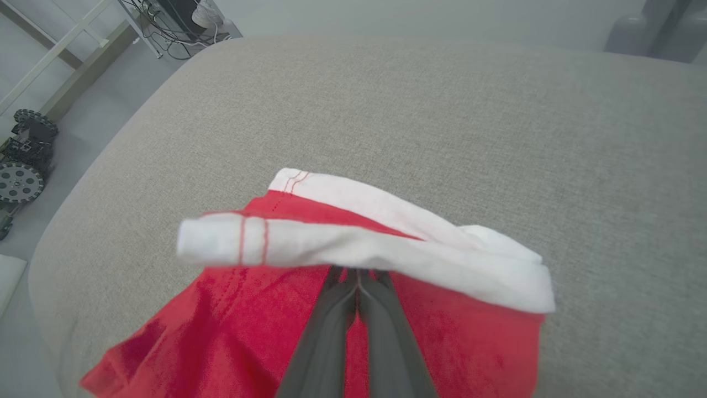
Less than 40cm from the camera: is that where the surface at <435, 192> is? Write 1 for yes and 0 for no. 1
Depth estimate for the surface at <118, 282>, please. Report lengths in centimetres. ~26.5cm
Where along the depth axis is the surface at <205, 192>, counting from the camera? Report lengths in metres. ~0.270m
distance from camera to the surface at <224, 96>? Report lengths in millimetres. ~338mm
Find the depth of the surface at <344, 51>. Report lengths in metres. ~0.300m
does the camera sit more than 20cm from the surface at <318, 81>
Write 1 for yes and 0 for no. 1
